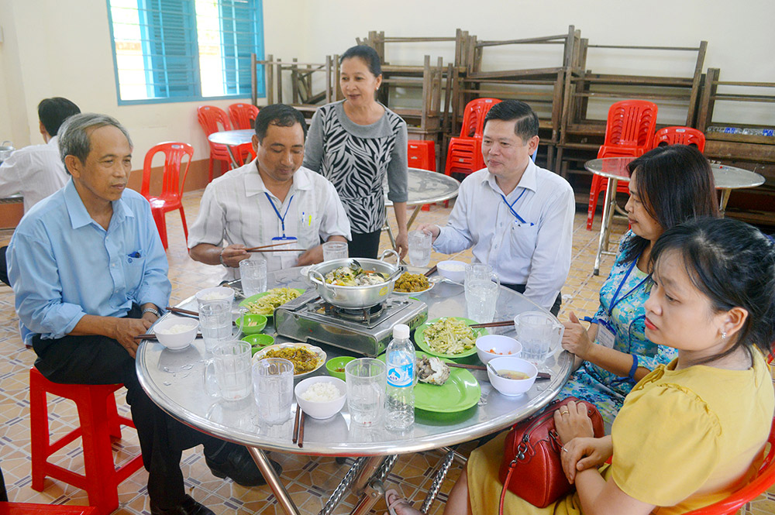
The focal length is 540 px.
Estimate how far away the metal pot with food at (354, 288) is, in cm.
164.7
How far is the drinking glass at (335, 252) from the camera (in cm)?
217.8
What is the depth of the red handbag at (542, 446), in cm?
137.7
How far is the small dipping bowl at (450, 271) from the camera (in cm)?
219.7
